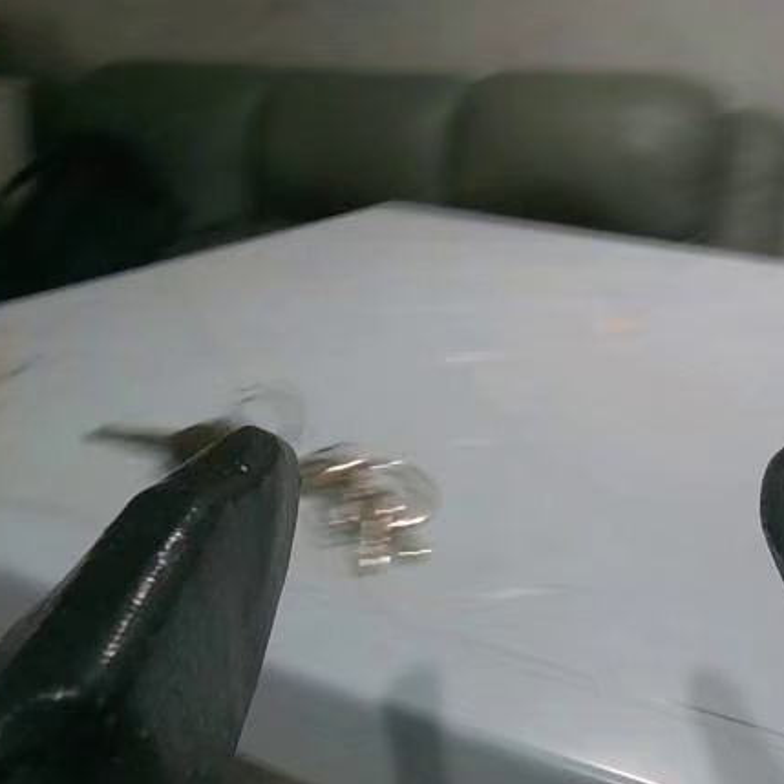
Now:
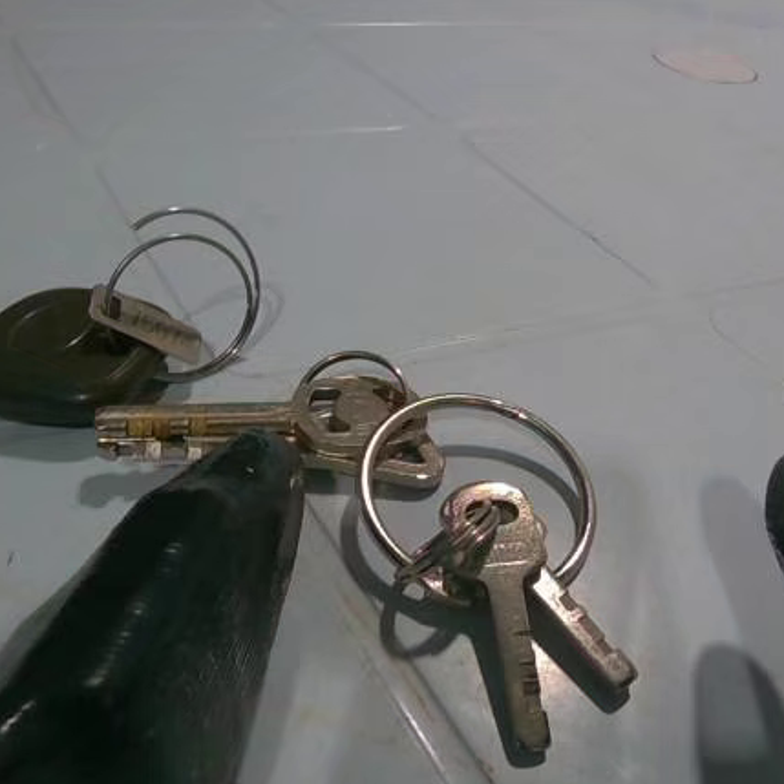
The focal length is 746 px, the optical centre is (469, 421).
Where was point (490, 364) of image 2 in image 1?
[410, 448]
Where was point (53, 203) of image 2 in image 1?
[224, 388]
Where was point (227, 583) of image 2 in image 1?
on the gripper
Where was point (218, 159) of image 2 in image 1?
[303, 373]
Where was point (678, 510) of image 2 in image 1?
[475, 495]
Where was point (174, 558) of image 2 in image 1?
on the gripper
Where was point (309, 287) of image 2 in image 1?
[335, 420]
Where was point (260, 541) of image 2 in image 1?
on the gripper
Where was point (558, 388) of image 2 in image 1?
[439, 457]
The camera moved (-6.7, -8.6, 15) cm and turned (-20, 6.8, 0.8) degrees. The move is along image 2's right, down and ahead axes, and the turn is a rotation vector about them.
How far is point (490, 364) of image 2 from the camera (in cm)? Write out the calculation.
In image 1: (410, 448)
Lens distortion: small
Without the rotation = (410, 448) rotated by (20, -6.8, -0.8) degrees = (312, 179)
Disparity in y = 179 - 364 = -185 px
Pixels from centre = 179 - 421 = -242 px
Depth = (focal length × move down - pixels from centre × move ahead) / disparity = (746 × (-8.6) - (-242) × 15) / (-185) = (-6415.6 - (-3630)) / (-185) = -2785.6 / (-185) = 15.1 cm
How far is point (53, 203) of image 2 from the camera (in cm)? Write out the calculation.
In image 1: (224, 388)
Lens distortion: small
Without the rotation = (224, 388) rotated by (20, -6.8, -0.8) degrees = (93, 107)
Disparity in y = 107 - 203 = -96 px
Pixels from centre = 107 - 421 = -314 px
Depth = (focal length × move down - pixels from centre × move ahead) / disparity = (746 × (-8.6) - (-314) × 15) / (-96) = (-6415.6 - (-4710)) / (-96) = -1705.6 / (-96) = 17.8 cm
